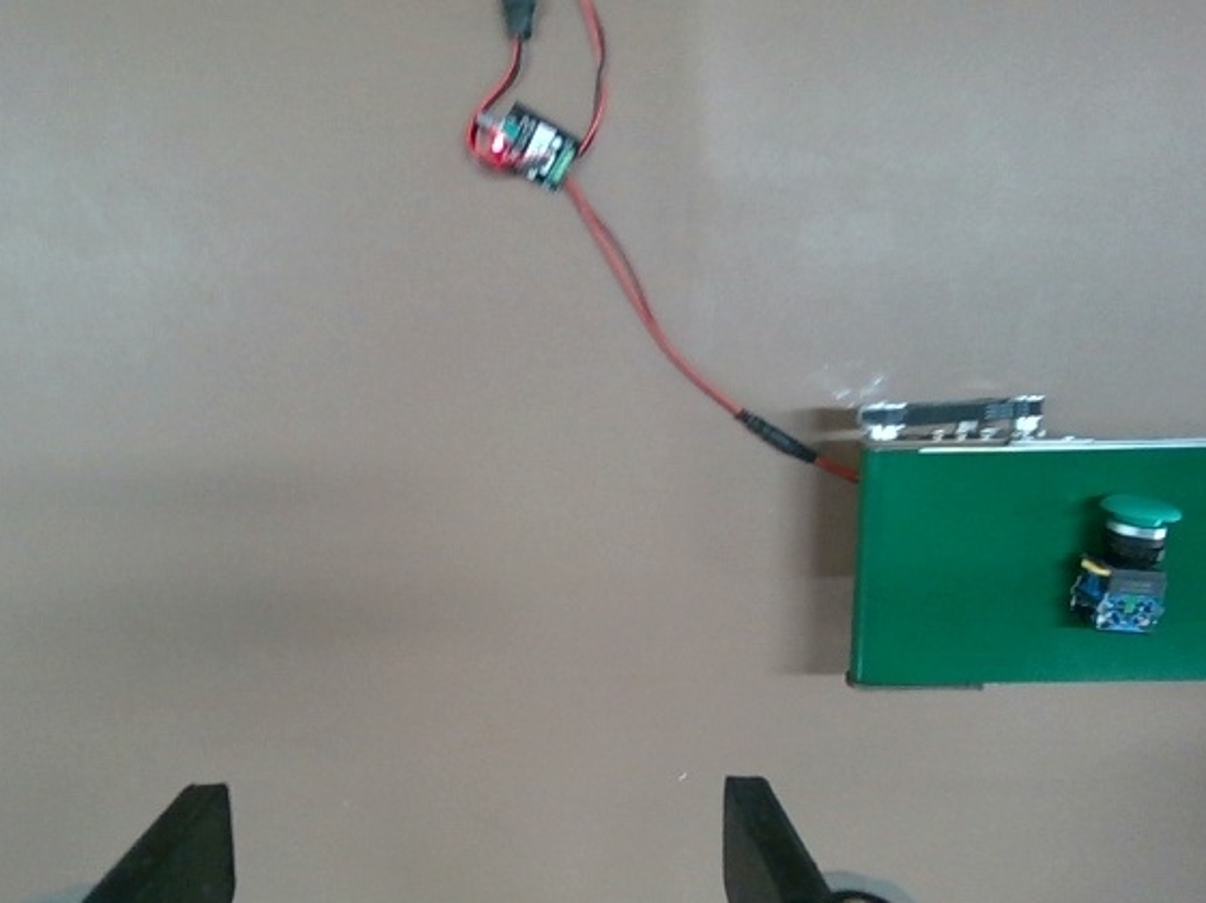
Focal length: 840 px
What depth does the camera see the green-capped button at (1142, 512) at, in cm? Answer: 48.6
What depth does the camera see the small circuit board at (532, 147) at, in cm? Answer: 51.8
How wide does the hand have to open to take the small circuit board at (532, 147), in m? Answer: 0.036
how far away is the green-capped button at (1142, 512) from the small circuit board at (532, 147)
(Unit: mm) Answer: 427
